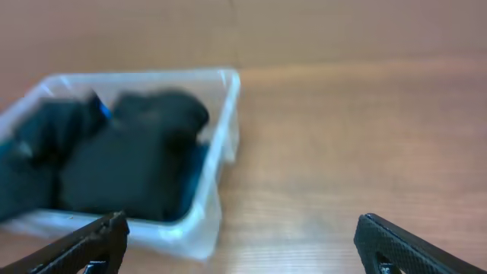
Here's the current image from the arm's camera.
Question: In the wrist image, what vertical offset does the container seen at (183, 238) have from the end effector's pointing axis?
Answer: 0.117 metres down relative to the gripper axis.

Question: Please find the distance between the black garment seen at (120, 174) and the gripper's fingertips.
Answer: The gap is 0.224 metres.

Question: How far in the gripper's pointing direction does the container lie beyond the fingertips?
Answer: Still 0.102 metres.

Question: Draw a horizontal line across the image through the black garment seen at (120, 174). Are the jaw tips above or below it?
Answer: In the image, the jaw tips are below the black garment seen at (120, 174).

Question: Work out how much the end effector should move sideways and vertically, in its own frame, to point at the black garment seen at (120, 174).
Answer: You'd move 0.135 metres to the left and 0.082 metres down.

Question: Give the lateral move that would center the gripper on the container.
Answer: My estimate is 0.056 metres to the left.

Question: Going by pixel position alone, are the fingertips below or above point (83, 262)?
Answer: In the picture, the fingertips are above point (83, 262).

